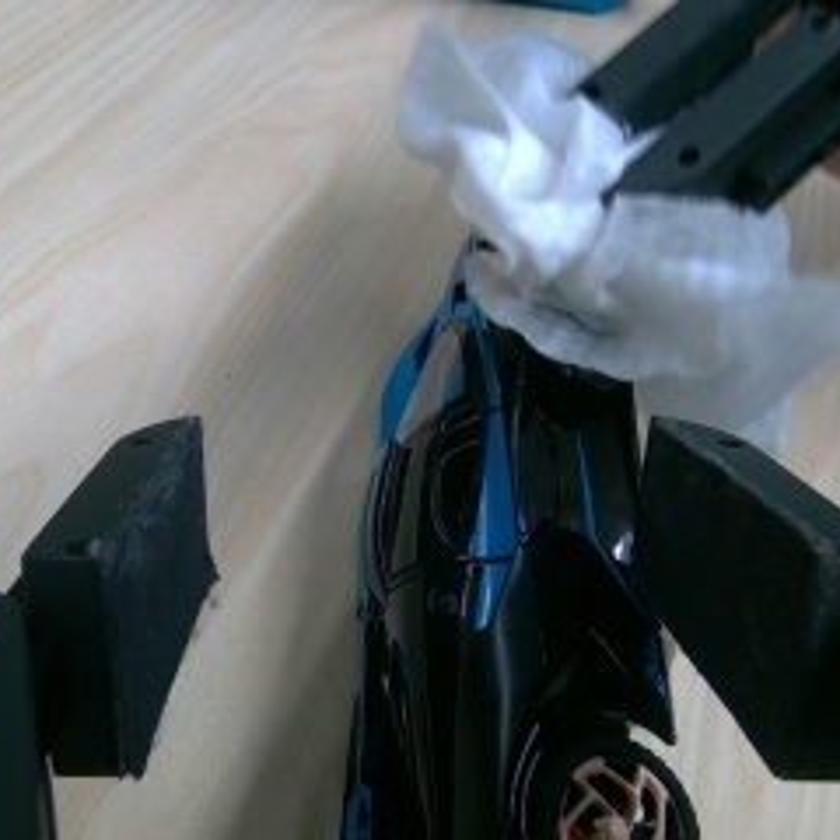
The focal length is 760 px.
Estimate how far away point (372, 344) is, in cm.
19.7
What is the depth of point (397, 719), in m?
0.10
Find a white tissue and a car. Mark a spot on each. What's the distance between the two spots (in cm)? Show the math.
White tissue: at (649, 288), depth ~ 10.1 cm
Car: at (512, 684), depth ~ 8.9 cm
Difference across the image ~ 5.3 cm
Depth difference = 10.1 - 8.9 = 1.2 cm
Straight-line distance = sqrt(difference across the image**2 + depth difference**2) = sqrt(5.3**2 + 1.2**2) = 5.4 cm
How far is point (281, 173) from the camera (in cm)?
22.0
